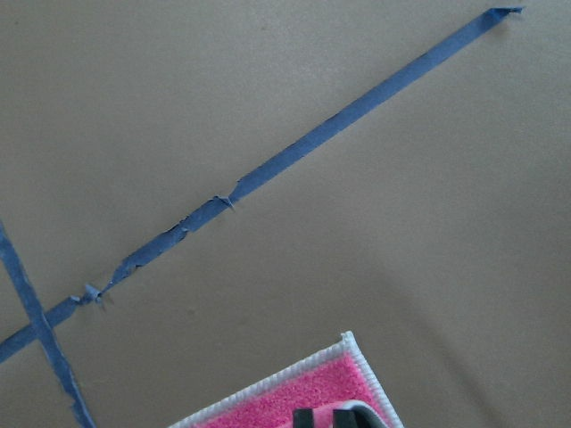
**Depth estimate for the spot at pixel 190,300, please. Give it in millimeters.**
228 millimeters

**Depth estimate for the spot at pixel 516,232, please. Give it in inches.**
8.2 inches

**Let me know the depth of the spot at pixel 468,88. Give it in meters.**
0.225 meters

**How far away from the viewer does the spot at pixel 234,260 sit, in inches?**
9.0 inches

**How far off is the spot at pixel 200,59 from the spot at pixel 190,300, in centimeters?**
14.5 centimeters

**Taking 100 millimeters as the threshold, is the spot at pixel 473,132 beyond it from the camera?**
yes

